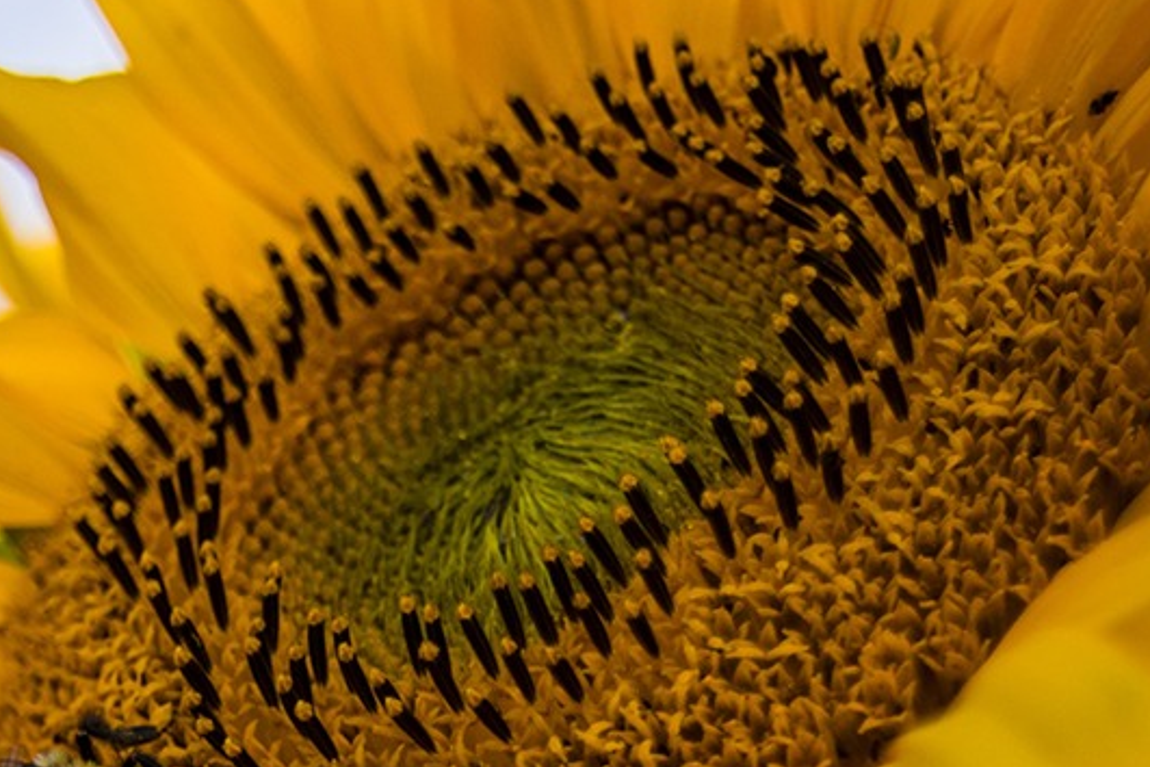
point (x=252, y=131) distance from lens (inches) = 12.5
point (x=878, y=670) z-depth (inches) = 9.5
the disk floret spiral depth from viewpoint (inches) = 11.1
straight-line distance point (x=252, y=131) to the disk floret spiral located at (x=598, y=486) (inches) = 2.2
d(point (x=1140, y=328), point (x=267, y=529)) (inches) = 3.4
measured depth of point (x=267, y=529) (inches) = 12.1
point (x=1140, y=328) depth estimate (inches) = 9.9
